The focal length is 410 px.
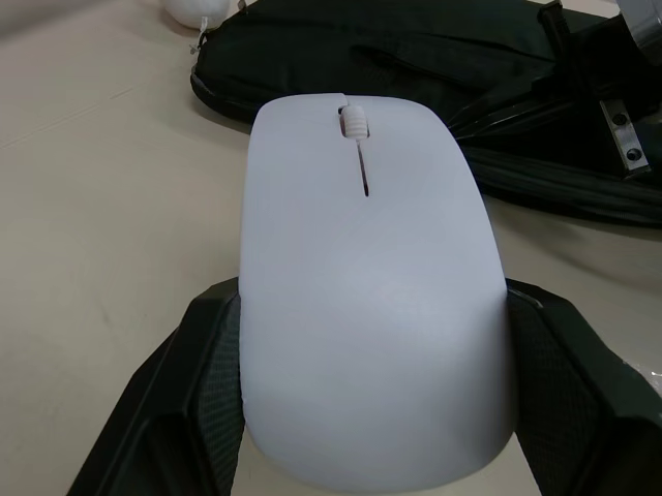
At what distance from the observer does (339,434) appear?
7.3 cm

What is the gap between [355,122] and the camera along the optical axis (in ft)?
0.364

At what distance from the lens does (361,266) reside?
0.083 metres

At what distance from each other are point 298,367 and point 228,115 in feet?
0.809

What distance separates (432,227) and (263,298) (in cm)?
4.0

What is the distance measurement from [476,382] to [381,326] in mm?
21

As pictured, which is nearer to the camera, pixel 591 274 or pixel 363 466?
pixel 363 466

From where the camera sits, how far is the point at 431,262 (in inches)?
3.31

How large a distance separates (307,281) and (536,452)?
0.172 feet

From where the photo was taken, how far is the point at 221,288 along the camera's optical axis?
0.086 metres

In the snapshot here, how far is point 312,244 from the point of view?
0.281ft

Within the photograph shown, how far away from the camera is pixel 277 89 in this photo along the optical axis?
0.263 metres

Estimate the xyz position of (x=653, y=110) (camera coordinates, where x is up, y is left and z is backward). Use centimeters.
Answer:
(7.1, -16.5, -20.5)

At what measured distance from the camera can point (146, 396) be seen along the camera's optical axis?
0.061 metres

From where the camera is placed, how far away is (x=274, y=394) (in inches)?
2.91

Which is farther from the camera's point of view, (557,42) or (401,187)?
(557,42)

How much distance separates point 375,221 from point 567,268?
164mm

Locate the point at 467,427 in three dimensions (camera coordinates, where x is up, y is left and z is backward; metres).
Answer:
(-0.033, -0.025, -0.075)

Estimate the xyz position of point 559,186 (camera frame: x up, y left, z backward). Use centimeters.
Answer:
(3.6, -13.4, -23.6)

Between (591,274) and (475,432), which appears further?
(591,274)

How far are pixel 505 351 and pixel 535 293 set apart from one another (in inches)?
0.53

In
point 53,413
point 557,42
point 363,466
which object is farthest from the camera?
point 557,42

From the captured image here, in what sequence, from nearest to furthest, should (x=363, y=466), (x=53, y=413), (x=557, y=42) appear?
(x=363, y=466), (x=53, y=413), (x=557, y=42)
